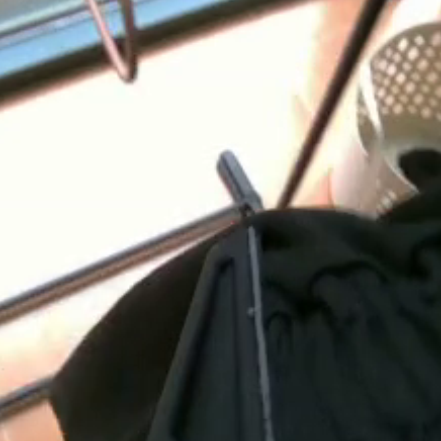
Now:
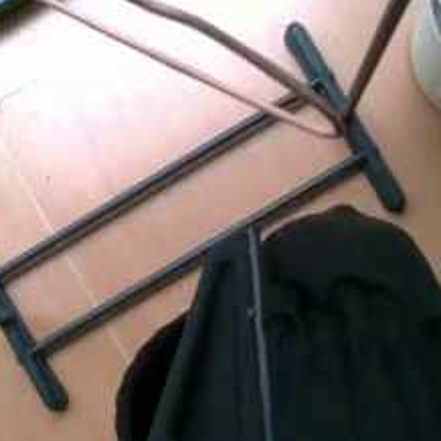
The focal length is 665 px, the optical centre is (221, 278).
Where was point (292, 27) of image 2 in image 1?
[225, 154]
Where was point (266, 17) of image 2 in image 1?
[197, 144]
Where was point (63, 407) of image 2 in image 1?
out of view
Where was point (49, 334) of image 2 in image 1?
out of view
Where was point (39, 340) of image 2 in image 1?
out of view
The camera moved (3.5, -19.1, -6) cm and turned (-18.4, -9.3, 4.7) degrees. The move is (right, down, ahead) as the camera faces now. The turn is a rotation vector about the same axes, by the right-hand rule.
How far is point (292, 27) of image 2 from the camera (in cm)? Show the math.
Same point in image 1: (225, 154)
Lens distortion: small
With the camera's turn undone = (225, 154) rotated by (18.4, 9.3, -4.7) degrees = (321, -99)
Parallax in y = -99 - 27 = -126 px
Pixels from centre = -99 - 278 = -377 px
Depth = (focal length · move down - pixels from centre · move ahead) / parallax = (665 · (-19.1) - (-377) · (-6)) / (-126) = (-12701.5 - 2262) / (-126) = -14963.5 / (-126) = 118.8 cm
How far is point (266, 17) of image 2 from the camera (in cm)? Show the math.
Same point in image 1: (197, 144)
Lens distortion: small
With the camera's turn undone = (197, 144) rotated by (18.4, 9.3, -4.7) degrees = (288, -107)
Parallax in y = -107 - 17 = -124 px
Pixels from centre = -107 - 278 = -385 px
Depth = (focal length · move down - pixels from centre · move ahead) / parallax = (665 · (-19.1) - (-385) · (-6)) / (-124) = (-12701.5 - 2310) / (-124) = -15011.5 / (-124) = 121.1 cm
